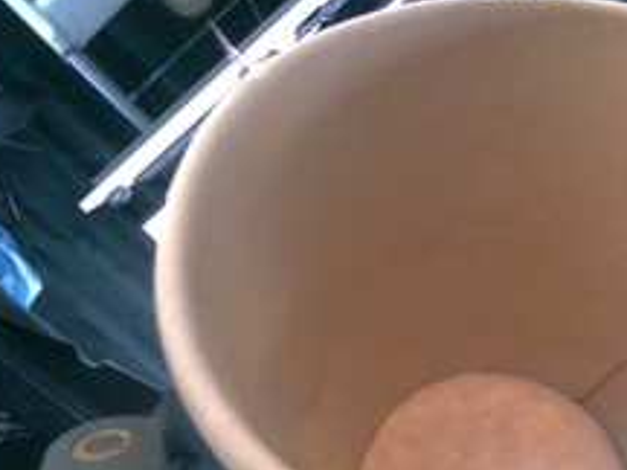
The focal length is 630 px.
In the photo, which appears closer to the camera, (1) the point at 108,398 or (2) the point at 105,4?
(1) the point at 108,398

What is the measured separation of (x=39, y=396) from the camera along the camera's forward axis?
1.205m

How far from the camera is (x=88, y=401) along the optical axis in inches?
48.84

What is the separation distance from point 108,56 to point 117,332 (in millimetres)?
961

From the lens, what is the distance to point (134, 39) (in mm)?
1994

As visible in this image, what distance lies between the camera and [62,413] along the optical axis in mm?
1213

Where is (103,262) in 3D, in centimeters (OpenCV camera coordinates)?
(-69.7, 9.8, 230.3)

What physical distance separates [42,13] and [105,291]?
0.938m

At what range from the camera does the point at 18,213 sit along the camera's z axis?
87.62 inches

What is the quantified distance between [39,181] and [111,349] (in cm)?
64.6

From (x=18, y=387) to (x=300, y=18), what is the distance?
0.933m

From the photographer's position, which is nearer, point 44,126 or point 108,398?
point 108,398

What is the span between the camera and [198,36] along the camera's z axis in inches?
77.88

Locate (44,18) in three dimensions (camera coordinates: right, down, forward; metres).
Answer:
(-0.671, -0.552, 1.793)

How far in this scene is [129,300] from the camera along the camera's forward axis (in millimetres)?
2357

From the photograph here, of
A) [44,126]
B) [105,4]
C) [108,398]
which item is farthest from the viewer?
[44,126]

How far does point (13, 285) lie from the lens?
181.5 cm
